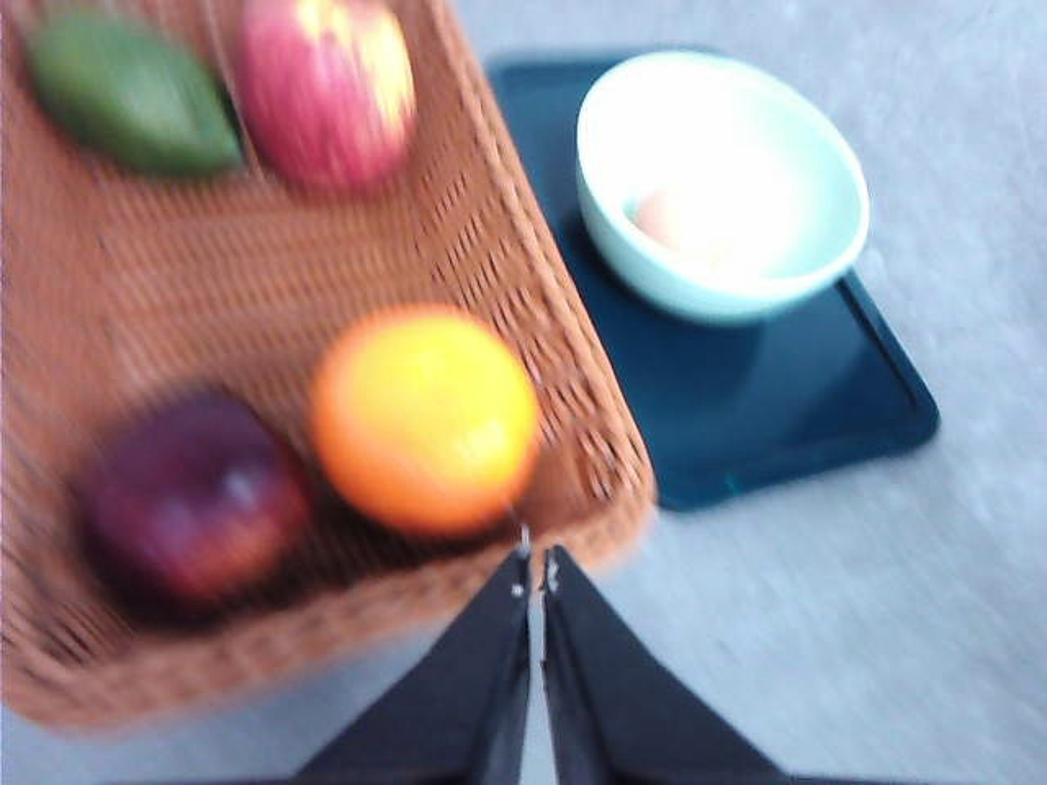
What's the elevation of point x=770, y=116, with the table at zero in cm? 4.6 cm
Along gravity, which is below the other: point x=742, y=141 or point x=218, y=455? Point x=742, y=141
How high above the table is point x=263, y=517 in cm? 5.9 cm
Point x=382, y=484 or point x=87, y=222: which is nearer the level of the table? Point x=87, y=222
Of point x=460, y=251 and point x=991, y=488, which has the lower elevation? Point x=991, y=488
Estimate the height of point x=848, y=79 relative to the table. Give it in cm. 0.0 cm
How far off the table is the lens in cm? 27.9 cm
